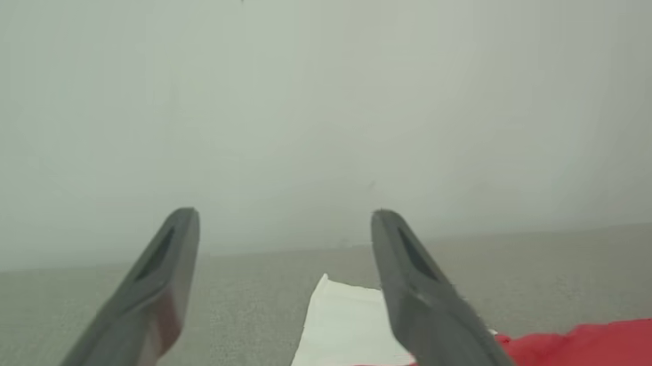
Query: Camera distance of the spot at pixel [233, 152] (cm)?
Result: 55.9 centimeters.
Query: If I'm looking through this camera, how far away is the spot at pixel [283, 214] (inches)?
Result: 24.1 inches.
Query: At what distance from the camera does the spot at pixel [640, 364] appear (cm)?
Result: 32.2 centimeters.
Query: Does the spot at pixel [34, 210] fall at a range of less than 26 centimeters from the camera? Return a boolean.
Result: False
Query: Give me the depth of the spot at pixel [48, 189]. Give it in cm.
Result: 50.0 centimeters.
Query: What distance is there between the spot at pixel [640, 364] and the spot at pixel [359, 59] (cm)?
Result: 41.9 centimeters.
